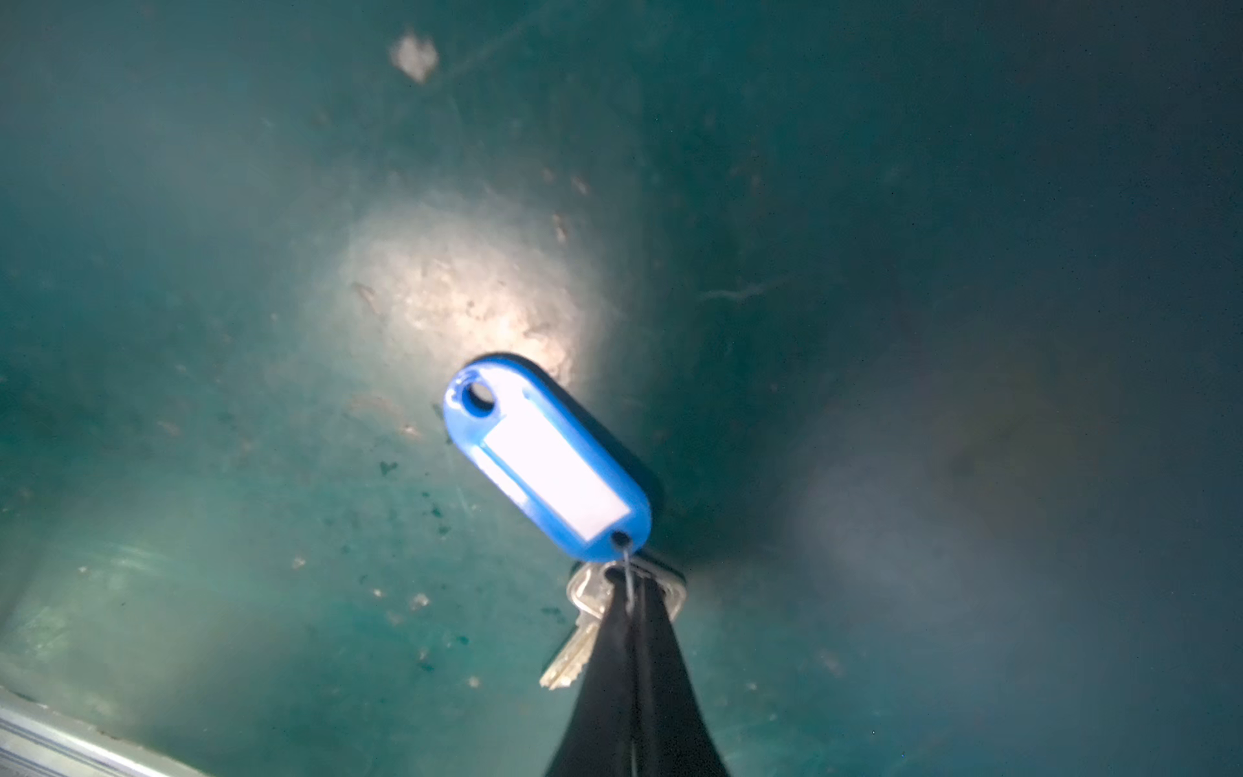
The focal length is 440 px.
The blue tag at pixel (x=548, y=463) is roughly 23 mm across.
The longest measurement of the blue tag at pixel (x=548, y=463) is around 49 mm.
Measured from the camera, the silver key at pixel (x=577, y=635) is 108 mm away.
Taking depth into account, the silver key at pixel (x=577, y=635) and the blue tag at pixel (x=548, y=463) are 51 mm apart.
